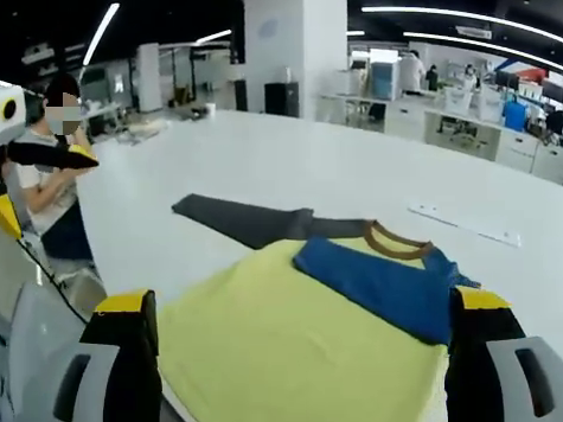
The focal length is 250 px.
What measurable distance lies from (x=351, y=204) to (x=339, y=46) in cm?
319.6

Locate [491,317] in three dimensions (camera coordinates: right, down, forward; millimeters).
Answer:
(81, 46, 68)

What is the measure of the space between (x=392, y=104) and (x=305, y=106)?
110.1cm

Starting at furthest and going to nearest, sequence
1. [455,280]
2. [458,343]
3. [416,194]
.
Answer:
1. [416,194]
2. [455,280]
3. [458,343]

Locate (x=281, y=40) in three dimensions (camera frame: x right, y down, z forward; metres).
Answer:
(-0.037, -2.053, 2.553)

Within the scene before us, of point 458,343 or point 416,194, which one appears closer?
point 458,343

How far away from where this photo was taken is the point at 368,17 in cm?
436.7

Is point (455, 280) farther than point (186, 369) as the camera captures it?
Yes

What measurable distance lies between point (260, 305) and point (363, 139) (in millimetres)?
869

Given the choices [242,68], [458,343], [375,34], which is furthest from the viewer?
[375,34]

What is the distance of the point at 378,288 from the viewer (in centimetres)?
34.5

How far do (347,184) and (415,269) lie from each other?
13.14 inches

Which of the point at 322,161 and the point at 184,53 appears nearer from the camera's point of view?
the point at 322,161

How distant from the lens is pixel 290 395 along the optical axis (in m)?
0.224

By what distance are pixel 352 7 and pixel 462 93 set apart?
159.31 inches

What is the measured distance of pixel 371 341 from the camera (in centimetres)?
27.4

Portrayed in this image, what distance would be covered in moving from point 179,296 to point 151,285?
0.066m

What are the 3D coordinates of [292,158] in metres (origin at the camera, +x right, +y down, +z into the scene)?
(0.035, -0.175, 0.824)

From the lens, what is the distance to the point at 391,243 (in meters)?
0.431

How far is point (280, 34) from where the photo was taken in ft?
8.257

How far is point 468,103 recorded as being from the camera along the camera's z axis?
5.387 ft

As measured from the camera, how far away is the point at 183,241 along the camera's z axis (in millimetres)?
470

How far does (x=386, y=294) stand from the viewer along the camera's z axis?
1.093ft
